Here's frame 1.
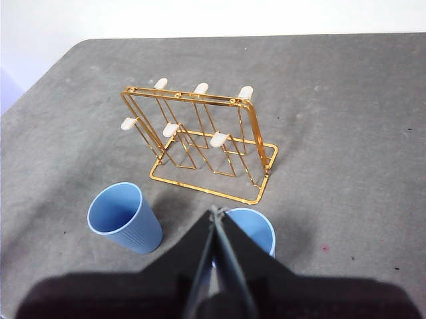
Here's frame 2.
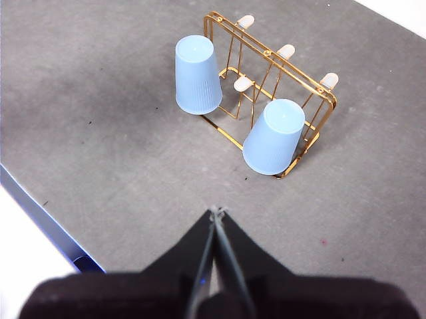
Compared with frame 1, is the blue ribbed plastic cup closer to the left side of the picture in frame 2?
No.
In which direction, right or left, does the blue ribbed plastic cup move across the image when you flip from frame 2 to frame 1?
Left.
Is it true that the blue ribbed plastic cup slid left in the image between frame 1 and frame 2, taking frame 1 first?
No.
